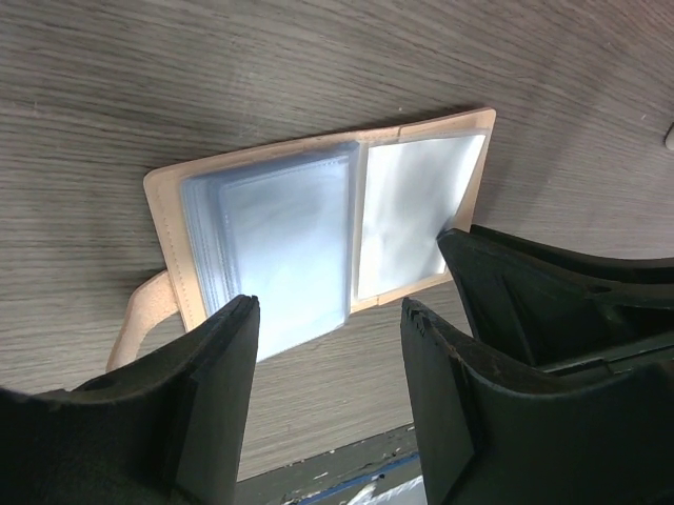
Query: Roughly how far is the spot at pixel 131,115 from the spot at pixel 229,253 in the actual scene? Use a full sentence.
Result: A string stretched from the spot at pixel 131,115 to the spot at pixel 229,253 would measure 2.3 inches.
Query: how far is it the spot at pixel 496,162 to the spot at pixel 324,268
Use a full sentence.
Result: The spot at pixel 324,268 lies at a distance from the spot at pixel 496,162 of about 4.6 inches.
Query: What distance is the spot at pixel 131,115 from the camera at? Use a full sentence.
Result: The spot at pixel 131,115 lies at roughly 4.9 inches from the camera.
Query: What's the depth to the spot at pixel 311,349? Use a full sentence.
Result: The estimated depth of the spot at pixel 311,349 from the camera is 9.2 inches.
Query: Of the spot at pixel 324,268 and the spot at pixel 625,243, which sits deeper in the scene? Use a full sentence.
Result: Out of the spot at pixel 324,268 and the spot at pixel 625,243, the one further from the camera is the spot at pixel 625,243.
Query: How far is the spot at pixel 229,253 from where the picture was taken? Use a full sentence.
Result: Along the camera's viewing axis, the spot at pixel 229,253 is 6.2 inches out.
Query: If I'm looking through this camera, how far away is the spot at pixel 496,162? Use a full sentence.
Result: The spot at pixel 496,162 lies at roughly 9.0 inches from the camera.
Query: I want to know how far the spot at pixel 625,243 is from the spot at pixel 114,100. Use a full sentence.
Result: The segment joining the spot at pixel 625,243 and the spot at pixel 114,100 has a length of 17.5 inches.
